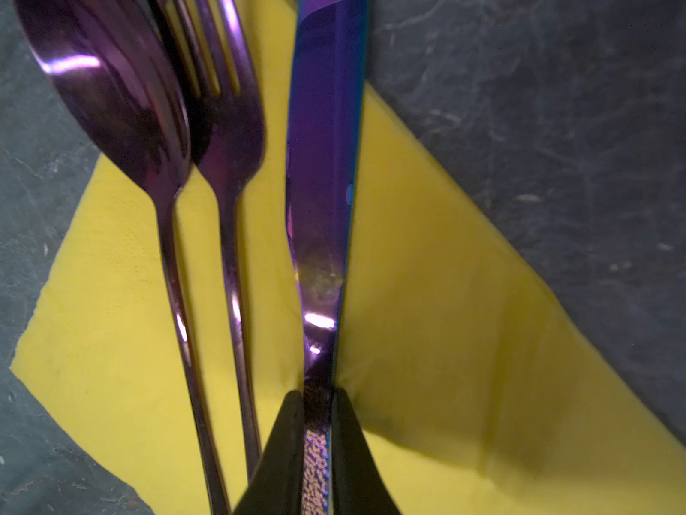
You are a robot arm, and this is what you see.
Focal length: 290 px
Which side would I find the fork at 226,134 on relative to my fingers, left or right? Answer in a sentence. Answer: The lateral correction needed for the fork at 226,134 is to the left.
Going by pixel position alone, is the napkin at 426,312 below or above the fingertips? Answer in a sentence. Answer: In the shot, the napkin at 426,312 is above the fingertips.
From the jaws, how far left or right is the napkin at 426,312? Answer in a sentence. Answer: The left-right offset of the napkin at 426,312 with respect to the end effector is 0.030 m right.
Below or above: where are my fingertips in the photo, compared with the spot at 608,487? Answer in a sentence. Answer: The fingertips appear above the spot at 608,487 in the photo.
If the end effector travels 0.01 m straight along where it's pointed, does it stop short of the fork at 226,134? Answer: yep
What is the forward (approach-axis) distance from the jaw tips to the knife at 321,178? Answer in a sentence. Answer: The gripper's remaining advance to be level with the knife at 321,178 is 0.011 m.
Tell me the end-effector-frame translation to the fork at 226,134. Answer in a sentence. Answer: In the end effector's own frame, reaching the fork at 226,134 takes a move of 0.023 m left, 0.078 m up and 0.021 m forward.
